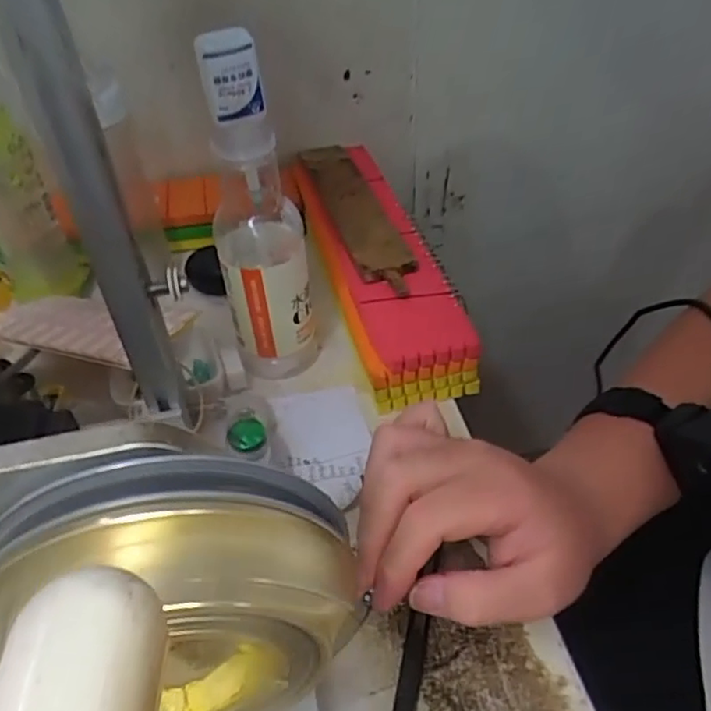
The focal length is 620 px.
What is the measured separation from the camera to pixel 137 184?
0.523 meters

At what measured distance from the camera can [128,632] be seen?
0.098m

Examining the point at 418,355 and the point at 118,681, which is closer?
the point at 118,681

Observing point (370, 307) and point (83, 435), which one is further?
point (370, 307)

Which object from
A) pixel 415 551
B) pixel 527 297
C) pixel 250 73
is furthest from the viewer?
pixel 527 297

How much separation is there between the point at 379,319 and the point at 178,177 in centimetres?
29.1

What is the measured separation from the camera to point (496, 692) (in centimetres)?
31.6

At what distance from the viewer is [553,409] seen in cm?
102.6

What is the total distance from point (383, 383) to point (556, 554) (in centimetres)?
17.8

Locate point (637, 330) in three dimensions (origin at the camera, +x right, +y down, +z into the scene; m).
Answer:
(0.423, -0.037, 0.938)

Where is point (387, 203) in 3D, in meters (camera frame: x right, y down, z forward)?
(0.029, -0.140, 0.572)

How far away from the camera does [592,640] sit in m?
0.404

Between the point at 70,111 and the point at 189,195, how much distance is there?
0.384 m

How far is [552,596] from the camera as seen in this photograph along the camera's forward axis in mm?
300

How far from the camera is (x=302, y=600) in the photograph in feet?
0.600

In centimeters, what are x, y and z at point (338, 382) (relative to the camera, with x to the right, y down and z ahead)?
(-1.3, 2.1, 48.9)

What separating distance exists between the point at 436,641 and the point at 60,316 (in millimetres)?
364

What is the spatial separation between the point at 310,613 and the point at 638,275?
866 millimetres

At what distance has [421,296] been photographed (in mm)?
480

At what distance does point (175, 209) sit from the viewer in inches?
25.75

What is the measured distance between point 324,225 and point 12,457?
0.400 m

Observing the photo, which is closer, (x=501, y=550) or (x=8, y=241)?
(x=501, y=550)

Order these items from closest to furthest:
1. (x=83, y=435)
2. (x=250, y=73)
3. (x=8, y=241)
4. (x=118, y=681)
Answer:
(x=118, y=681), (x=83, y=435), (x=250, y=73), (x=8, y=241)
